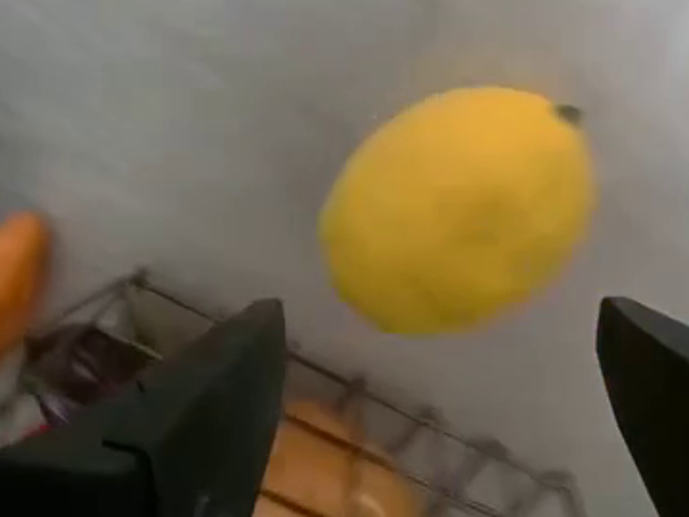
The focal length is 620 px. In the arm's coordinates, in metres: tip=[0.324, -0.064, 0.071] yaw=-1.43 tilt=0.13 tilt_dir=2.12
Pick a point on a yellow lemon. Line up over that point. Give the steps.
Yellow lemon: at (460, 202)
Spot straight below the gripper: (448, 251)
Gap right in the image ~ 0.002 m
Gap up in the image ~ 0.011 m
Image right, in the arm's axes = (cos(yaw), sin(yaw)) = (cos(-1.43), sin(-1.43)) = (0.140, -0.990)
Image up, in the arm's axes = (-sin(yaw), cos(yaw)) = (0.990, 0.140)
Move = gap right * image right + gap up * image up = 0.002 * (0.140, -0.990) + 0.011 * (0.990, 0.140) = (0.011, 0.000) m
Target = tip + move = (0.324, -0.064) + (0.011, 0.000) = (0.335, -0.064) m
Distance to move = sqrt(0.011**2 + 0.000**2) = 0.011 m
Lined up before the move (within 0.02 m)? 0.011 < 0.02, so yes
